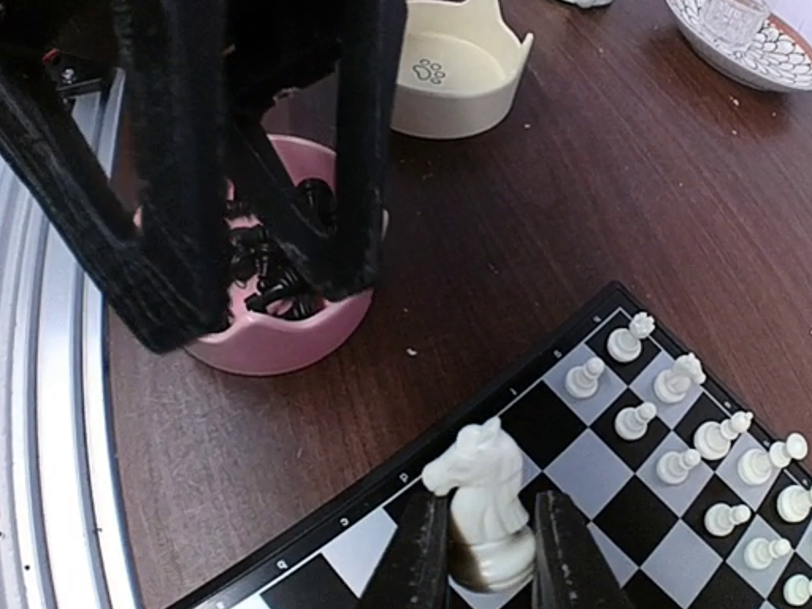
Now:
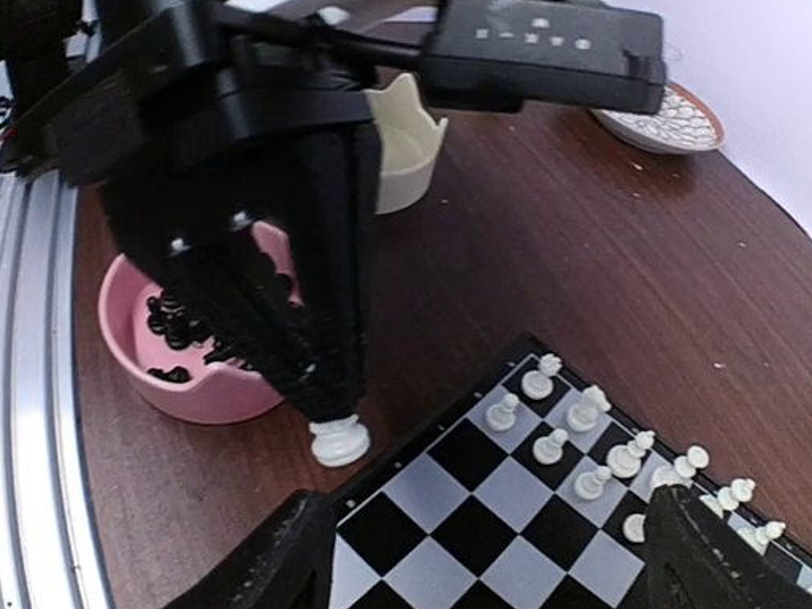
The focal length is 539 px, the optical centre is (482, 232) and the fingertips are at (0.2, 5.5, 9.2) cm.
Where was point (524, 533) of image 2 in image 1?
[596, 520]
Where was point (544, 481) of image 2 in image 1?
[624, 459]
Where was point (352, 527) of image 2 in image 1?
[402, 506]
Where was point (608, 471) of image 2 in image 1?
[697, 455]
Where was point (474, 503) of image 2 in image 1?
[545, 482]
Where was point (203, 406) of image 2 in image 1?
[241, 358]
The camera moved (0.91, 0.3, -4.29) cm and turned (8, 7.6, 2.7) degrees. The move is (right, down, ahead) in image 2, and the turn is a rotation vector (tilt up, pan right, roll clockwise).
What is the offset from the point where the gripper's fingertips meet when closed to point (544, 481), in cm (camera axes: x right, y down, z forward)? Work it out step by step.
In image 1: (624, 459)
Lens distortion: noticeable, but triangulation still works here
With the camera's turn undone = (624, 459) rotated by (-8, -7.6, -2.7) degrees = (570, 540)
Parallax in y = 540 − 481 = 59 px
Pixels from centre = 540 − 232 = 308 px
Depth = (focal length × move down − pixels from centre × move ahead) / parallax = (539 × 0.3 − 308 × (-4.29)) / 59 = (161.7 − (-1321.32)) / 59 = 1483.02 / 59 = 25.1 cm
Right of the camera ≈ 3.2 cm
Down from the camera ≈ 12.6 cm
From the fingertips = (right, down, depth) − fingertips = (3.2, 12.6, 25.1) − (0.2, 5.5, 9.2) = (3.0, 7.1, 15.9) cm
Is that point where the fingertips would close? no
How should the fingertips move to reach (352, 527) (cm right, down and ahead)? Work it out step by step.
In image 1: (402, 506)
Lens distortion: too large to triangulate
Estimated depth ≈ 21.8 cm
Right of the camera ≈ -6.0 cm
Down from the camera ≈ 13.6 cm
From the fingertips = (right, down, depth) − fingertips = (-6.0, 13.6, 21.8) − (0.2, 5.5, 9.2) = (-6.2, 8.1, 12.6) cm
Is that point where the fingertips would close? no
